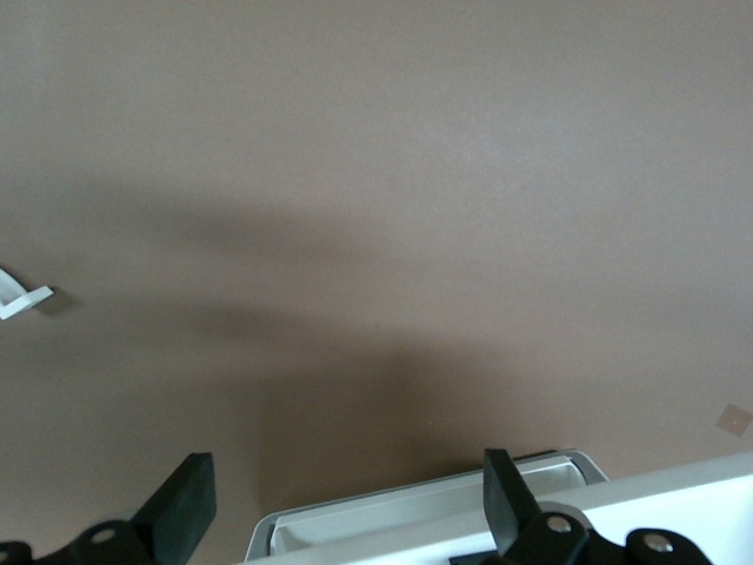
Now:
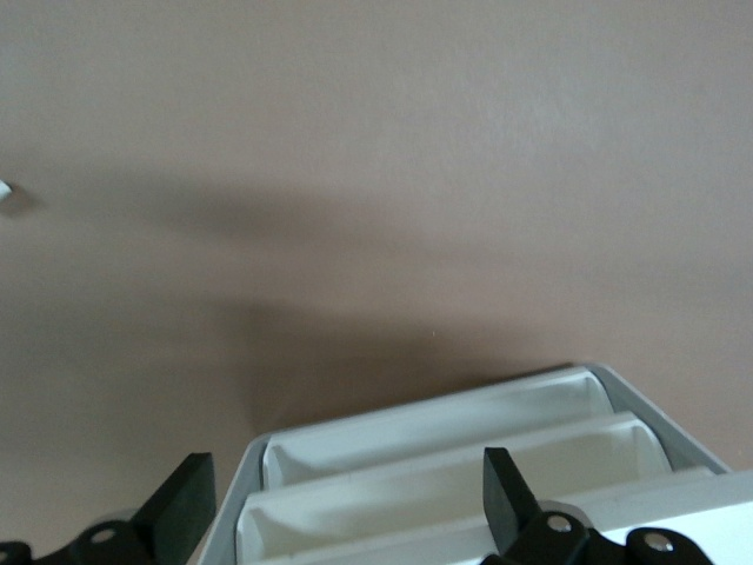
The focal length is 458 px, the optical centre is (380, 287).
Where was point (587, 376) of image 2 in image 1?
[568, 464]
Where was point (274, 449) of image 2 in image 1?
[281, 530]
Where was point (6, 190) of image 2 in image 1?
[48, 292]
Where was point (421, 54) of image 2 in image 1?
[425, 185]
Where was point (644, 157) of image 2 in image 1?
[616, 273]
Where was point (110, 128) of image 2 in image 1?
[147, 240]
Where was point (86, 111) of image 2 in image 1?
[127, 225]
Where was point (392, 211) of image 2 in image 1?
[396, 315]
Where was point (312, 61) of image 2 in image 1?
[330, 189]
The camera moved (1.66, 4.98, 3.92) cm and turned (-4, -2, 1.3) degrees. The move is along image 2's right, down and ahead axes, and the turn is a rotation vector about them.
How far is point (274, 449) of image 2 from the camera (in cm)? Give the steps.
Same point in image 1: (281, 530)
Lens distortion: small
Corrected for the turn = (281, 530) rotated by (4, 2, -1.3) degrees = (306, 491)
Parallax in y = 491 - 449 = 42 px
Pixels from centre = 491 - 287 = 204 px
Depth = (focal length × move down - pixels from centre × move ahead) / parallax = (458 × 4.98 - 204 × 3.92) / 42 = (2280.84 - 799.68) / 42 = 1481.16 / 42 = 35.3 cm
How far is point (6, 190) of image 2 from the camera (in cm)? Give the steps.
Same point in image 1: (48, 292)
Lens distortion: small
Corrected for the turn = (48, 292) rotated by (4, 2, -1.3) degrees = (71, 267)
Parallax in y = 267 - 190 = 77 px
Pixels from centre = 267 - 287 = -20 px
Depth = (focal length × move down - pixels from centre × move ahead) / parallax = (458 × 4.98 - (-20) × 3.92) / 77 = (2280.84 - (-78.4)) / 77 = 2359.24 / 77 = 30.6 cm
